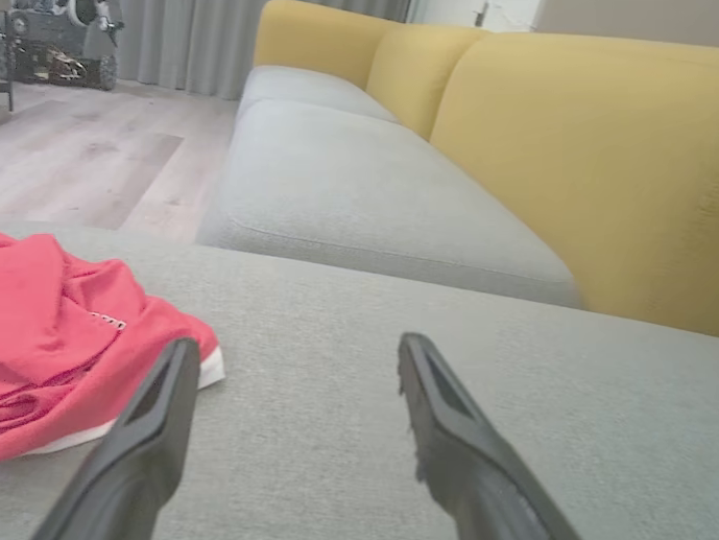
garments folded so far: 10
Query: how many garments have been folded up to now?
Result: 10 garments
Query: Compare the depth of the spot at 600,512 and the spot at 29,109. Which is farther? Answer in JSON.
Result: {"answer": "spot at 29,109"}
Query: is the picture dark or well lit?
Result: it's bright and evenly lit, with a slightly washed-out look.
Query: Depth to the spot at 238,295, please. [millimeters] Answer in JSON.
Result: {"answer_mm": 400}
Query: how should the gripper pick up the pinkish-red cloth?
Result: pinch a raised fold gently and lift it slowly so the fabric doesn't snag or slip.
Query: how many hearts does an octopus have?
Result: three
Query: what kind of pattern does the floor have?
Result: wood-grain planks
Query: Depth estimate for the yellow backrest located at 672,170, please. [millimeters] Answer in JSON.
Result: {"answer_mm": 734}
